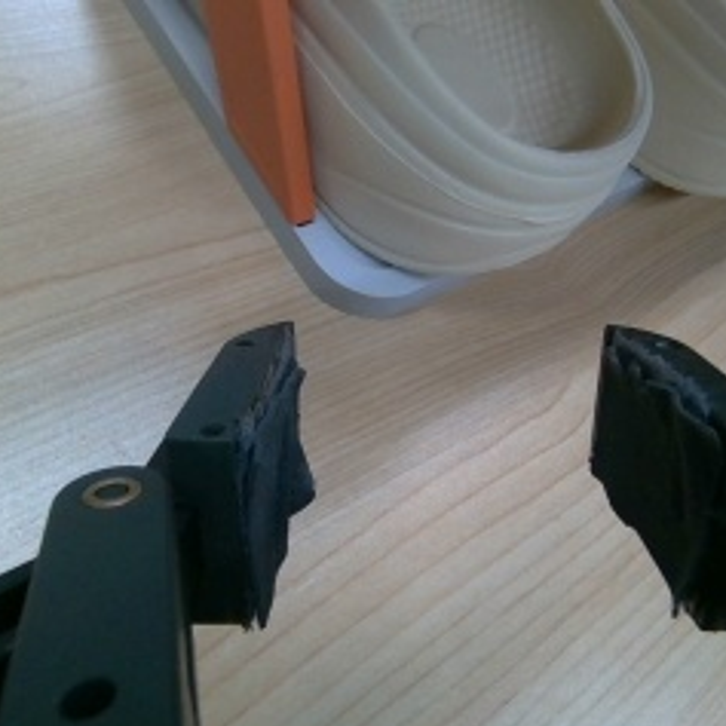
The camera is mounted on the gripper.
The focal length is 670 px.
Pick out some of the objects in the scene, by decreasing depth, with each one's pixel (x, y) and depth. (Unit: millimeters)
- orange block: [252, 44], 158 mm
- beige rubber clog: [448, 136], 148 mm

